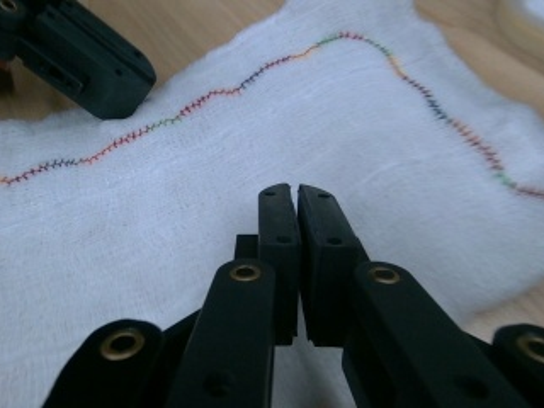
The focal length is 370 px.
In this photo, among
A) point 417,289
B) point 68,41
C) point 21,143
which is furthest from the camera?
point 21,143

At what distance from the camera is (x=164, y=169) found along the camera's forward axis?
0.453 feet

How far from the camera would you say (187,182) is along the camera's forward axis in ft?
0.440

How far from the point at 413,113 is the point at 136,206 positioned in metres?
0.110

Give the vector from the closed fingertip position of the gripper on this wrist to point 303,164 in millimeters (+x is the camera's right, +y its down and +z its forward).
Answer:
(5, -21, 23)

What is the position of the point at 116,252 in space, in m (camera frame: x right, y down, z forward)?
(-0.045, 0.014, 0.107)

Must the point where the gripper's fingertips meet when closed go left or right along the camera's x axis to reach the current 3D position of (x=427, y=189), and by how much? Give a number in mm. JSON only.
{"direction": "right", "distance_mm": 46}

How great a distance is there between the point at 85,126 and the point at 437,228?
5.42 inches

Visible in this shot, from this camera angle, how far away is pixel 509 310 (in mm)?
107

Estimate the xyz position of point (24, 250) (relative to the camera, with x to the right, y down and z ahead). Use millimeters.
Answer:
(-72, 14, 105)

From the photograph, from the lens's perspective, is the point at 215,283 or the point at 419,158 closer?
the point at 215,283

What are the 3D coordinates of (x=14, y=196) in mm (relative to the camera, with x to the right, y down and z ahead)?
(-95, -3, 133)

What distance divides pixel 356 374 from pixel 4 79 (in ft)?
0.644

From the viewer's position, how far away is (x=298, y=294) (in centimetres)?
7.6

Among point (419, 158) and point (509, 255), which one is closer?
point (509, 255)

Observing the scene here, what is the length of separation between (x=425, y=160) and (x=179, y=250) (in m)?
0.090

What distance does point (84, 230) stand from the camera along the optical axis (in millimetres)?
114

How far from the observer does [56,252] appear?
4.08 inches

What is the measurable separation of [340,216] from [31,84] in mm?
163

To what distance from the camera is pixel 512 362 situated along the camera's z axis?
0.176 ft

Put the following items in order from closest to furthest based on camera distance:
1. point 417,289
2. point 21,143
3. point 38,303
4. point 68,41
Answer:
point 417,289
point 38,303
point 68,41
point 21,143

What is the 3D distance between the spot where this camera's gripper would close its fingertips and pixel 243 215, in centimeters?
1.5

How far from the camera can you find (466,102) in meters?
0.146

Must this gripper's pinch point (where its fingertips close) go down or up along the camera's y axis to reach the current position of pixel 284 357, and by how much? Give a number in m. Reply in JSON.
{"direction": "down", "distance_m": 0.030}

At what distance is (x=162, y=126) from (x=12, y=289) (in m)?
0.077

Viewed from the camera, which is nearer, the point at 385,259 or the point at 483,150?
the point at 385,259

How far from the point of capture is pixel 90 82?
0.434 feet
